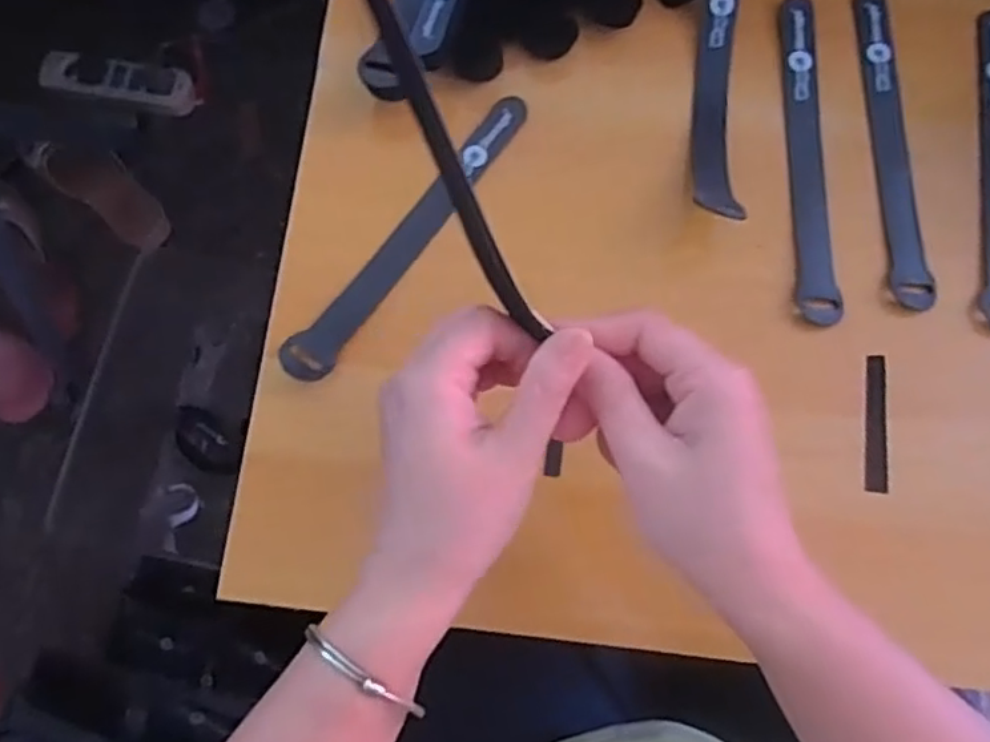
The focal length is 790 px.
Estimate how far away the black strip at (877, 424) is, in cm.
39.7
